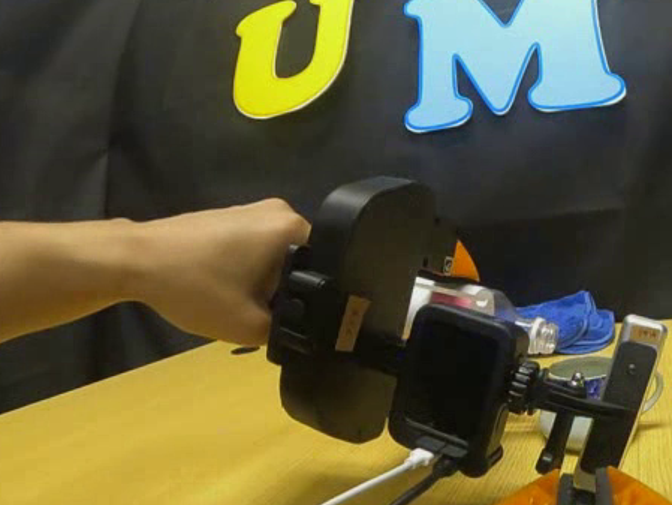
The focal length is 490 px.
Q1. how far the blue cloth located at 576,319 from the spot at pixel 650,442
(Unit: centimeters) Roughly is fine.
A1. Just about 29 cm.

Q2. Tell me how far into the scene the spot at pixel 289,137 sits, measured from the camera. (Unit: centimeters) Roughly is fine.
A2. Depth: 84 cm.

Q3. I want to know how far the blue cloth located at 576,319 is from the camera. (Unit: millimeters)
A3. 529 mm, roughly.

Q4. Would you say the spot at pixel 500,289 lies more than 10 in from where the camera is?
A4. Yes.

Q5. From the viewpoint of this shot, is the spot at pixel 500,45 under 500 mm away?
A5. No.

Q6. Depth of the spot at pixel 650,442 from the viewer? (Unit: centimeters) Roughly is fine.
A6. Somewhere near 26 cm.

